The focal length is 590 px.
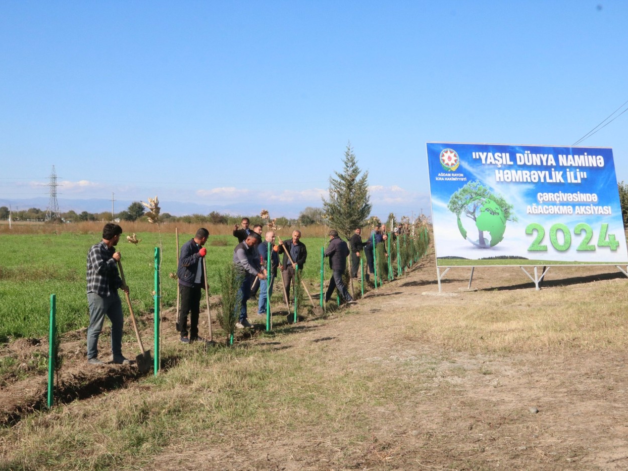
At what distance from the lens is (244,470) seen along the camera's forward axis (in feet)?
14.3

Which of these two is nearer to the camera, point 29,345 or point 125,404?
point 125,404

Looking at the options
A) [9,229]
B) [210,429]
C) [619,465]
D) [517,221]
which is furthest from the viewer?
[9,229]

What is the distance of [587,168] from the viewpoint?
616 inches

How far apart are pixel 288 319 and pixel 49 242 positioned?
3238 cm

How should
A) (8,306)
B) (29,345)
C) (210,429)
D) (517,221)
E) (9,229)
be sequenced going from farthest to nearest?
1. (9,229)
2. (517,221)
3. (8,306)
4. (29,345)
5. (210,429)

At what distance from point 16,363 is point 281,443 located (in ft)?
14.6

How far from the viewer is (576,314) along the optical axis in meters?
10.4

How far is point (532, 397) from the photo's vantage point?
234 inches

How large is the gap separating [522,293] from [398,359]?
7355 millimetres

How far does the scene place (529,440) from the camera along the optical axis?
4722mm

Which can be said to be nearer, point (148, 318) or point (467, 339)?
point (467, 339)

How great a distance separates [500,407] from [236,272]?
4.74 m

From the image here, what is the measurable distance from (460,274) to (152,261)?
49.0 feet

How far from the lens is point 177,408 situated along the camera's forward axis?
5810 millimetres

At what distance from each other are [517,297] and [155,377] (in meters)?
9.20

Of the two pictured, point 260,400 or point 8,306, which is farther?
point 8,306

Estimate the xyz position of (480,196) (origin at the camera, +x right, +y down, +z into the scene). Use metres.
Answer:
(4.25, -0.99, 14.96)

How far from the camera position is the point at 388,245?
1893 cm

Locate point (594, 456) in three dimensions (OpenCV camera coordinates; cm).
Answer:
(207, 163, 431)

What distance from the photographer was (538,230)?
50.0ft

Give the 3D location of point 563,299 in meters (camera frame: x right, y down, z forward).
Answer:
(5.45, 1.39, 12.81)

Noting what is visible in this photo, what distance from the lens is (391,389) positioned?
6453 mm
